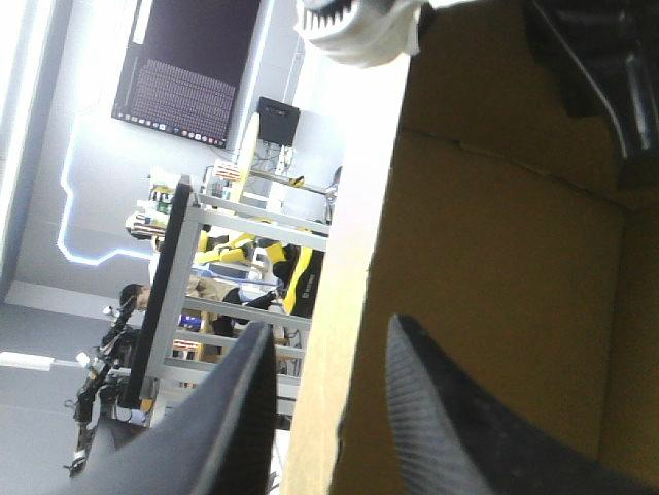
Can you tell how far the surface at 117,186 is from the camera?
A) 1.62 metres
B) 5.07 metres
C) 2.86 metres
B)

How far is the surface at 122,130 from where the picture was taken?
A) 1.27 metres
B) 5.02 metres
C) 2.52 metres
B)

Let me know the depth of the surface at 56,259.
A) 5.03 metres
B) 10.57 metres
A)

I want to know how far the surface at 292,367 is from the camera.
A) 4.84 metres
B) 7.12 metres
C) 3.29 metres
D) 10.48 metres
C)

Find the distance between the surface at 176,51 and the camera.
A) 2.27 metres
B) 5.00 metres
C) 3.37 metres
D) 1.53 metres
B)

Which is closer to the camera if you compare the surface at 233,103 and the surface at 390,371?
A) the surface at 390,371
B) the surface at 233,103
A)

